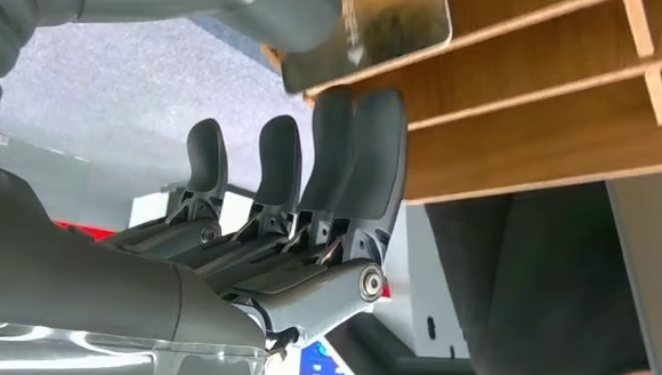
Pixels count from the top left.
For the surface at (x=377, y=53) versus the surface at (x=427, y=319), closer to the camera is the surface at (x=377, y=53).
Comparing the surface at (x=317, y=72) with the surface at (x=445, y=349), the nearer to the camera is the surface at (x=317, y=72).
